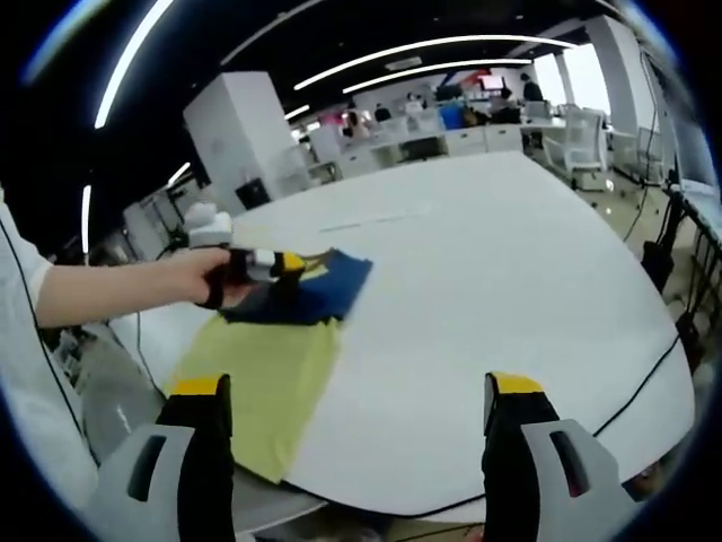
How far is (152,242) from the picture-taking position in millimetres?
4690

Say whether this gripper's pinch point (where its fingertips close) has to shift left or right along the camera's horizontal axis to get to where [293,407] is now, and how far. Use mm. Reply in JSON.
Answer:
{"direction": "left", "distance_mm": 87}

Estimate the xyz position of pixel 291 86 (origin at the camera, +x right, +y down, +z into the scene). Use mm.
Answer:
(-1500, -4270, 4157)

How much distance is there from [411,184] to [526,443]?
0.83 meters

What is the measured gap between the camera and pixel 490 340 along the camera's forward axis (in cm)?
23.8

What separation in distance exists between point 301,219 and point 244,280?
576 millimetres

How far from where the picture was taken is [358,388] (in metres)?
0.25

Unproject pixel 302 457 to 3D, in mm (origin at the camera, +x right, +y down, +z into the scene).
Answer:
(-57, 196, 192)

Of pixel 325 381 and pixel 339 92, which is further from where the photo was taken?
pixel 339 92

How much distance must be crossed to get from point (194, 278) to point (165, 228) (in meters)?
7.18

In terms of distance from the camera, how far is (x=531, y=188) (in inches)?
19.52

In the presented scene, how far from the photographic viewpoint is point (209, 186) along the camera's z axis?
3073 mm

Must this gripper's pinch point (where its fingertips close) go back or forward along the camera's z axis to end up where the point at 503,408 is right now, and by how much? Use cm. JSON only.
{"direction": "back", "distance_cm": 5.9}

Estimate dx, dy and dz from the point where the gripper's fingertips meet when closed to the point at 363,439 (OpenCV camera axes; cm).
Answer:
(-0.4, 11.2, 6.9)

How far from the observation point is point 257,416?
249 millimetres

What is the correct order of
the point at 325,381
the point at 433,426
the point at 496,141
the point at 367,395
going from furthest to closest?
the point at 496,141, the point at 325,381, the point at 367,395, the point at 433,426

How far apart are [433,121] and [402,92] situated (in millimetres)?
5418

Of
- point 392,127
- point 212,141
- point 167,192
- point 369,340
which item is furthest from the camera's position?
point 167,192

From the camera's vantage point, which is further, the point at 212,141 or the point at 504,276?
the point at 212,141

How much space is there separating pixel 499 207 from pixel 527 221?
9.4 cm

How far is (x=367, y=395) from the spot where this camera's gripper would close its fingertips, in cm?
13.8

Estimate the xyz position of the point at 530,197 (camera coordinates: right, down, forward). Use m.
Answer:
(0.431, -0.185, 0.458)

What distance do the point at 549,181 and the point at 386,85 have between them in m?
7.48

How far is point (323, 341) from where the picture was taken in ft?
1.07

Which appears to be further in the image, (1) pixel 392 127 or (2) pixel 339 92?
(2) pixel 339 92

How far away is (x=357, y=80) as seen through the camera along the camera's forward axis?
5316 millimetres

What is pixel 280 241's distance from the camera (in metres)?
0.75
